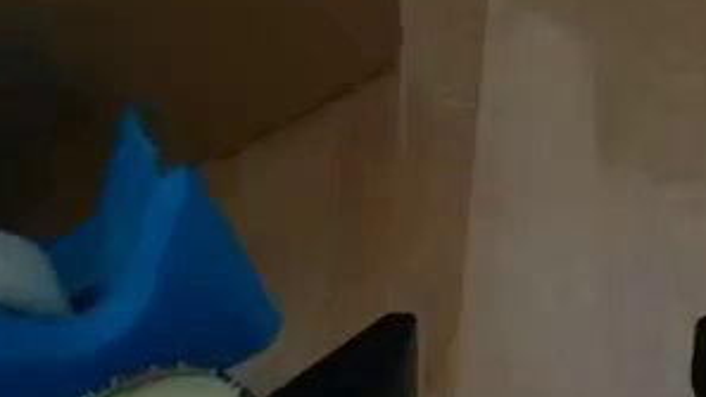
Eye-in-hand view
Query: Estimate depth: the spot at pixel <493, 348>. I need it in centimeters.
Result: 21.5 cm
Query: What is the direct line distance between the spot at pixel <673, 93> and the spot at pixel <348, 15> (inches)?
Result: 4.8 in
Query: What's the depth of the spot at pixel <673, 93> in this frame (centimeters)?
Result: 26.7 cm
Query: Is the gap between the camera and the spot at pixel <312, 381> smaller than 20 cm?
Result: Yes
